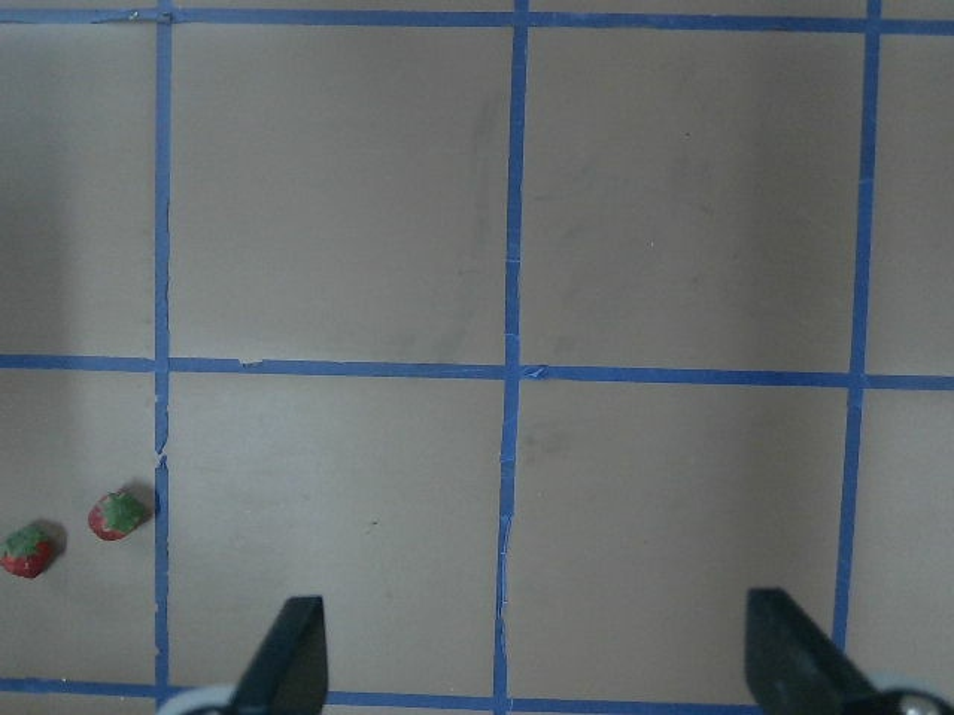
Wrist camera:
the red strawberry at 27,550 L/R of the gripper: left
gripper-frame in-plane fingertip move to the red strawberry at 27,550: left: 321 millimeters and down: 103 millimeters
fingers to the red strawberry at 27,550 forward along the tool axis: 293 millimeters
